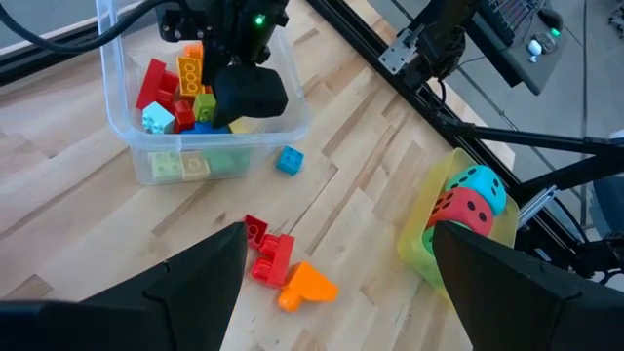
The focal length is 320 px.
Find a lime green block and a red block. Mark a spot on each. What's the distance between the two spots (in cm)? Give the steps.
Lime green block: pixel (205, 103), depth ≈ 38.8 cm
Red block: pixel (462, 208), depth ≈ 52.2 cm
Gap across the image ≈ 40.5 cm
Depth gap = 52.2 - 38.8 = 13.4 cm
Distance = √(gap across the image² + depth gap²) = √(40.5² + 13.4²) = 42.7 cm
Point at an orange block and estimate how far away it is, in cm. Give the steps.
Position in the image: (308, 287)
Opposite edges: (292, 311), (322, 274)
Apparent size = √((322 - 292)² + (311 - 274)²) = 48 px
Real size ≈ 5.8 cm
Distance = focal length × real size / apparent size = 320 × 5.8 / 48 = 38.7 cm
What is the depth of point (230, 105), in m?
0.282
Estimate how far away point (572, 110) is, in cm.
338.6
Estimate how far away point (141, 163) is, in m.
0.371
